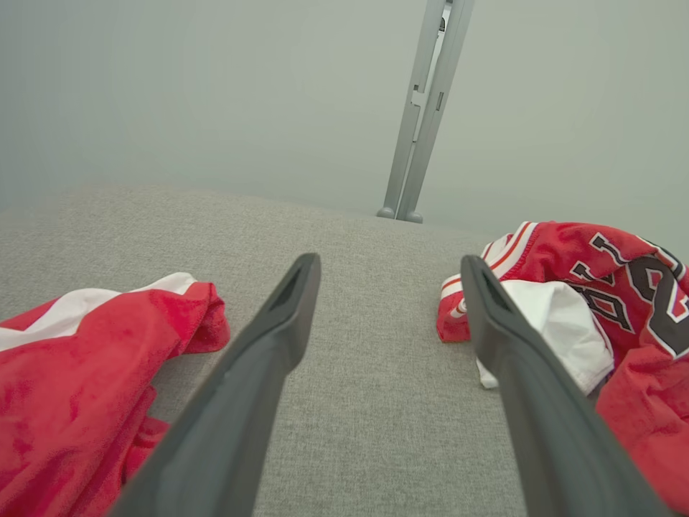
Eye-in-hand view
Q: What's the distance from my viewpoint to the surface at (4, 29)? Report lengths in centimeters. No need to be exact.
A: 62 centimetres
Q: Verify: the surface at (476, 67) has smaller depth from the camera than the surface at (267, 277). Write 1 for yes and 0 for no.
A: 0
Q: How much deeper does the surface at (652, 194) sit in the image than the surface at (158, 67)? Report lengths in centimeters. No need to be exact.
A: 10 centimetres
Q: Say the depth of the surface at (659, 120). Report lengths in centimeters. No need to be exact.
A: 66 centimetres
